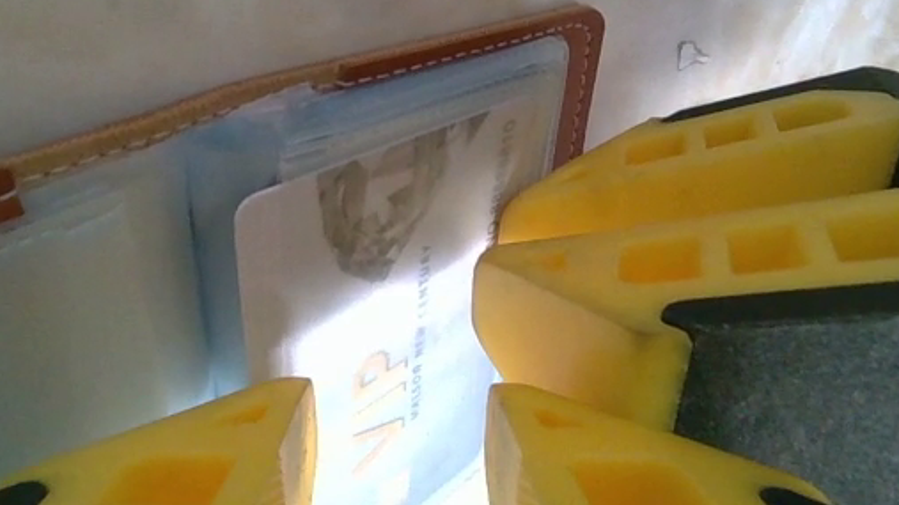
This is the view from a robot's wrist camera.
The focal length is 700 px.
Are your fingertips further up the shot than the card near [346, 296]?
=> No.
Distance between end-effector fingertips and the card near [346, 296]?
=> 1.7 cm.
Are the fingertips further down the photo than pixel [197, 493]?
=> No.
